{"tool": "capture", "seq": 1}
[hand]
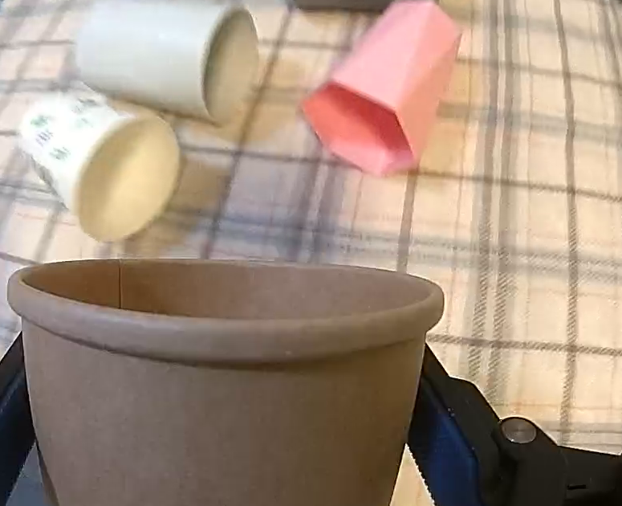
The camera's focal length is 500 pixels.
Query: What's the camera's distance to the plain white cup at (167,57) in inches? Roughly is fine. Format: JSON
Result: {"answer_in": 10}
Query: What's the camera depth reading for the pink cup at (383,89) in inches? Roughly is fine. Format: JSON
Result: {"answer_in": 9}
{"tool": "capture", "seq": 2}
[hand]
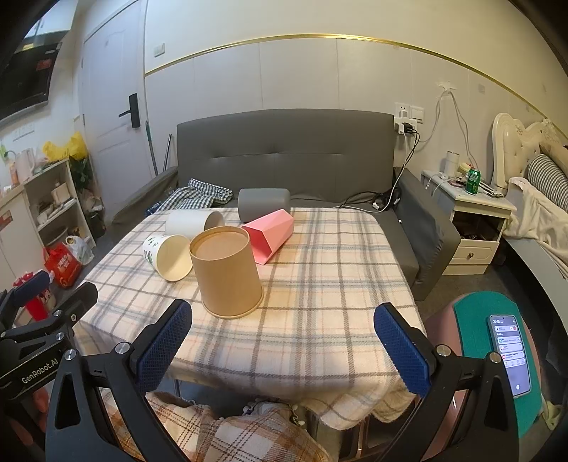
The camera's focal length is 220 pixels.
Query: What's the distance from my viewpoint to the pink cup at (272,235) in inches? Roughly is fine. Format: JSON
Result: {"answer_in": 13}
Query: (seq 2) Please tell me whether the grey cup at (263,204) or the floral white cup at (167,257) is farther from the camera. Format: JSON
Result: {"answer": "grey cup"}
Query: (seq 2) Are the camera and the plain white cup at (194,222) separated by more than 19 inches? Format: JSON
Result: {"answer": false}
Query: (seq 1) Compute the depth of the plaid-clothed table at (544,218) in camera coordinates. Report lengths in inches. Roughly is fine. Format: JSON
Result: {"answer_in": 10}
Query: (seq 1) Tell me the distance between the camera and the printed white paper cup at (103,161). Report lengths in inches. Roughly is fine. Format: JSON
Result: {"answer_in": 9}
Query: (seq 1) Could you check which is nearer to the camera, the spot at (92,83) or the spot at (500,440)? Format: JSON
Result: {"answer": "spot at (500,440)"}
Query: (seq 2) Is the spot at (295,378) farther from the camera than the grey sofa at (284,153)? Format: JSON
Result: {"answer": false}
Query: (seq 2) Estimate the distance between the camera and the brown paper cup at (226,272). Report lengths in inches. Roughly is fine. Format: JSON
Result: {"answer_in": 9}
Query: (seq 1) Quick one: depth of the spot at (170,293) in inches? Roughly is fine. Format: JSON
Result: {"answer_in": 5}
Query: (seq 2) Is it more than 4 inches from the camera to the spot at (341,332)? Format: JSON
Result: {"answer": true}
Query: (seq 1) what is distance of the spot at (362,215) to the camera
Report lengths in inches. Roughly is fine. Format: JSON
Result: {"answer_in": 11}
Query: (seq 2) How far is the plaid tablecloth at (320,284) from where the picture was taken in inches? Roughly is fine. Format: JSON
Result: {"answer_in": 12}
